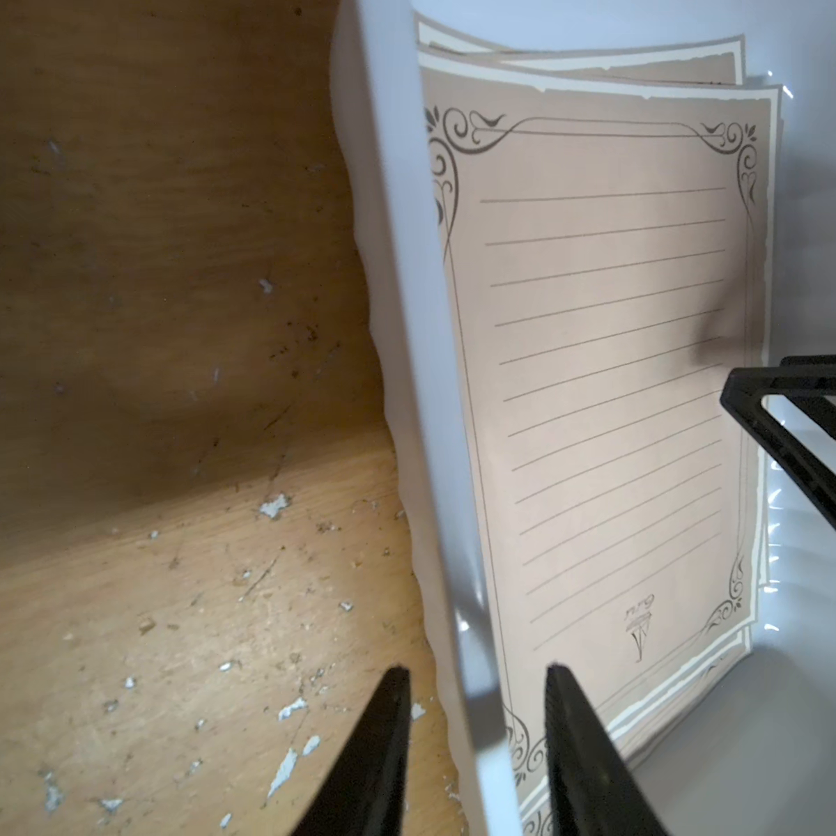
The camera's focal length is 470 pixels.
Prompt: whats the distance gripper tips -> the paper at pixel (602, 187)
Use cm.
Response: Something like 15.4 cm.

